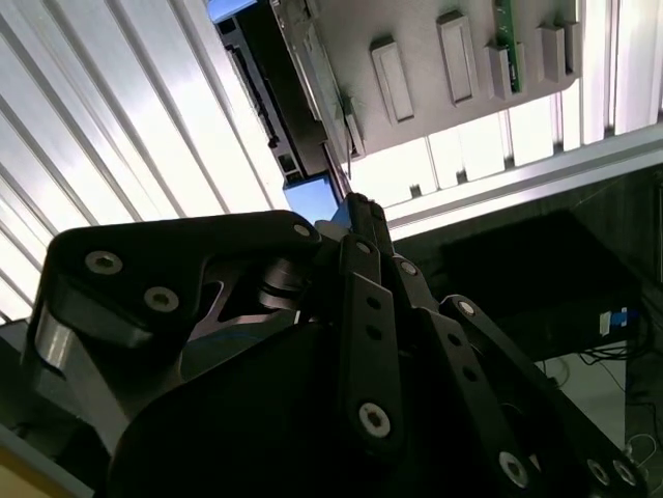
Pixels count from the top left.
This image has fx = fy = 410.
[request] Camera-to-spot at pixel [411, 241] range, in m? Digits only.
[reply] 1.325
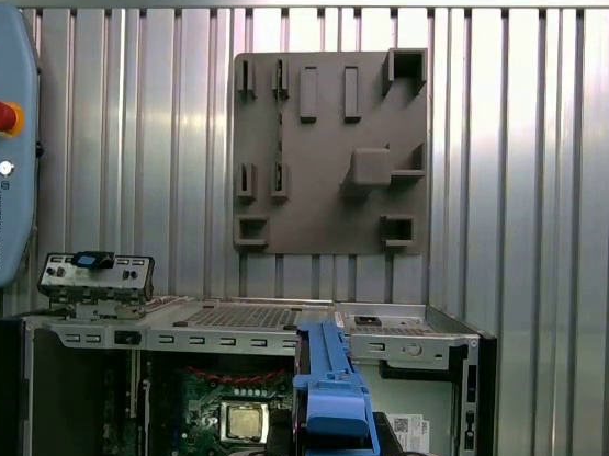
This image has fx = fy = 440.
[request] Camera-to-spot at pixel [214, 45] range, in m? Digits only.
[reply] 0.484
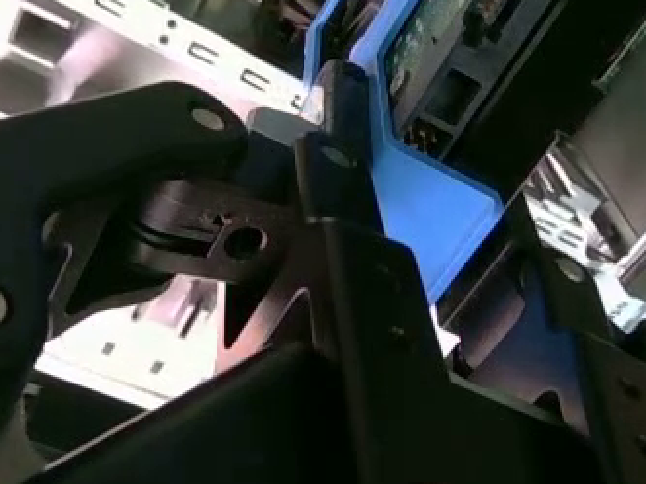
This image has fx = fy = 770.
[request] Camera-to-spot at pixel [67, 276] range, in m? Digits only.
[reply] 0.097
